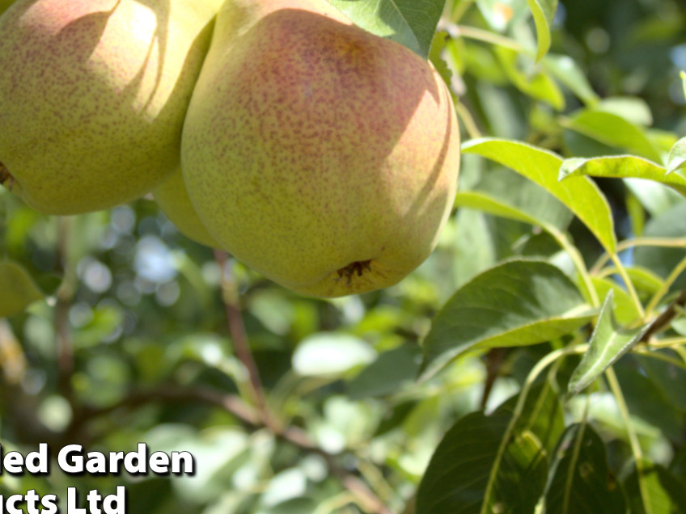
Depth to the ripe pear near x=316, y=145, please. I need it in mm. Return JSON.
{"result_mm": 308}
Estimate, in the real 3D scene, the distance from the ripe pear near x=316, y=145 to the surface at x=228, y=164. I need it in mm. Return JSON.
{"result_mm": 23}
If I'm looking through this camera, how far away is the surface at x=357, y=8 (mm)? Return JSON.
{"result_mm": 313}
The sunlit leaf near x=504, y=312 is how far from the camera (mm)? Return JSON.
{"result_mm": 375}
